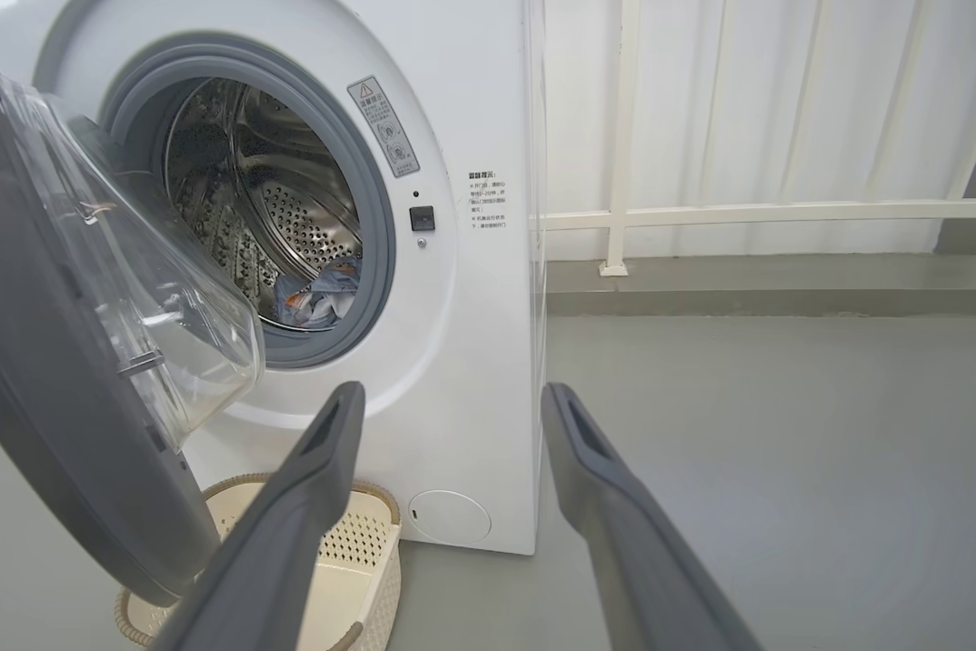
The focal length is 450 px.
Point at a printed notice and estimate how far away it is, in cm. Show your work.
Position in the image: (368, 95)
Opposite edges: (360, 81), (410, 172)
Apparent size = √((410 - 360)² + (172 - 81)²) = 104 px
Physical size ≈ 8.0 cm
Distance = focal length · physical size / apparent size = 450 · 8.0 / 104 = 34.6 cm
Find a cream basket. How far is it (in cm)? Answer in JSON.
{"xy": [355, 552], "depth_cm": 55.7}
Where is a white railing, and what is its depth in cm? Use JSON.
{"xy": [618, 217], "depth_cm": 100.6}
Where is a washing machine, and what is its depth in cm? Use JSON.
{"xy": [327, 120], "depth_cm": 36.5}
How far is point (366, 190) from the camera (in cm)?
38.5
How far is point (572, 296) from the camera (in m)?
1.039
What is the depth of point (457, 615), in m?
0.509
